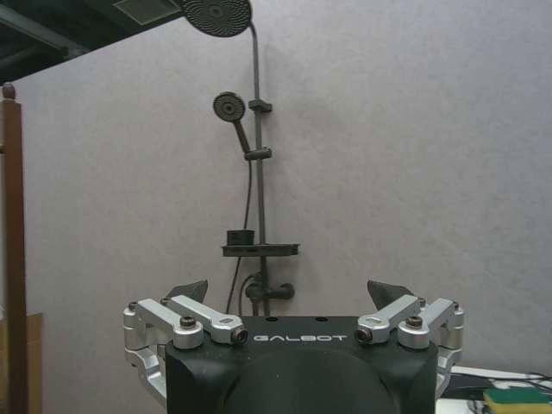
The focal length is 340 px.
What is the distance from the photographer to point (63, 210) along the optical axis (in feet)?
6.102

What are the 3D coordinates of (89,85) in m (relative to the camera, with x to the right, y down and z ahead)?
(-0.988, -0.662, 1.802)

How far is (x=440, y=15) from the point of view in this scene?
3.602ft

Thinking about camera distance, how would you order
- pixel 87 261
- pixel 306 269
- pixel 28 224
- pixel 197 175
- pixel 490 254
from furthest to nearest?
pixel 28 224
pixel 87 261
pixel 197 175
pixel 306 269
pixel 490 254

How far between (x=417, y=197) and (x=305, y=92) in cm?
56.1

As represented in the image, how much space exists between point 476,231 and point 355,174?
41.4 cm

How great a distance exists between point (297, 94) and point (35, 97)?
1.681 metres

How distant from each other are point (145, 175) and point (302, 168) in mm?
788

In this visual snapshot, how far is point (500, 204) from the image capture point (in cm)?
101.2

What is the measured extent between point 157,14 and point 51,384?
12.680 ft

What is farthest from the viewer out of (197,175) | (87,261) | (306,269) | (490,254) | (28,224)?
(28,224)

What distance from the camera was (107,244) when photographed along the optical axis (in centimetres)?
169.9

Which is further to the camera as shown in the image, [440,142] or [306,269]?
[306,269]

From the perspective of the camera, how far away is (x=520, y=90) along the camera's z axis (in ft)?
3.286

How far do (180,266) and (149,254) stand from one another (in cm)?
19.0

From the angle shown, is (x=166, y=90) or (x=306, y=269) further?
(x=166, y=90)

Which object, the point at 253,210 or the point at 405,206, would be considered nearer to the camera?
the point at 405,206

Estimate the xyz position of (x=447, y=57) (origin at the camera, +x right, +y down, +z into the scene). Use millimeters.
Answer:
(556, -489, 1085)

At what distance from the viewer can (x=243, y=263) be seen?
135.3 centimetres

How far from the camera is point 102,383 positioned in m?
1.680

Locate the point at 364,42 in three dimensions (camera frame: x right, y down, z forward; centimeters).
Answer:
(32.0, -59.0, 119.6)

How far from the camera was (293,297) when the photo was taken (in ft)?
4.172

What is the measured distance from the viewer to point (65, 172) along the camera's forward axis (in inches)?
73.45
